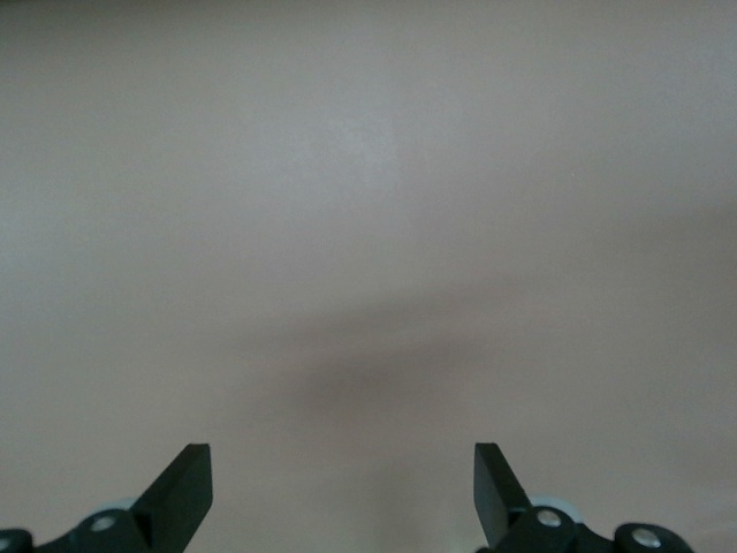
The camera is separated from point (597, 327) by sixty-two centimetres.
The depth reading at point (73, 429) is sixty-two centimetres.
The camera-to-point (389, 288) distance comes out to sixty centimetres.
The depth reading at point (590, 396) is sixty-three centimetres.
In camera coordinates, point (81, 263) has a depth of fifty-nine centimetres.
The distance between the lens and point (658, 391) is sixty-three centimetres.
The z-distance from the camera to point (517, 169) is fifty-eight centimetres.
